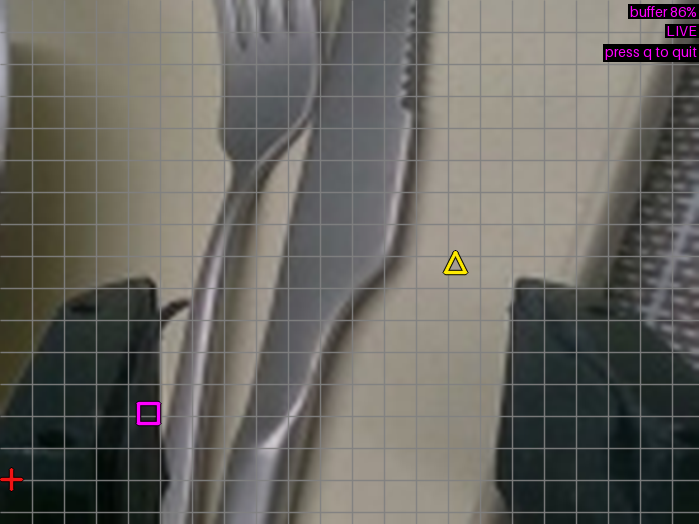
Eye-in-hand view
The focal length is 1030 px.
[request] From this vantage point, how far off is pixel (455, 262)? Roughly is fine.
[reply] 0.15 m
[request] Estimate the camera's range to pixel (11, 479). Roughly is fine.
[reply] 0.07 m
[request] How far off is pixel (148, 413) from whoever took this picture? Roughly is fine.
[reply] 0.09 m
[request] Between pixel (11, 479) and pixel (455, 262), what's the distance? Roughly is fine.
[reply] 0.09 m
